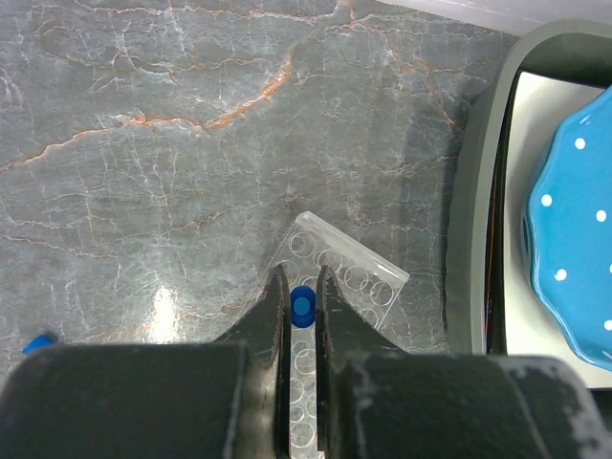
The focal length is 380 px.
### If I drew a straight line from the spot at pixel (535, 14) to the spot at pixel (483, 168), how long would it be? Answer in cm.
16.1

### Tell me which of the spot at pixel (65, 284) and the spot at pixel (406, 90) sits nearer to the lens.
spot at pixel (65, 284)

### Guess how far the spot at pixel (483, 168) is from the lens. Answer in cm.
21.1

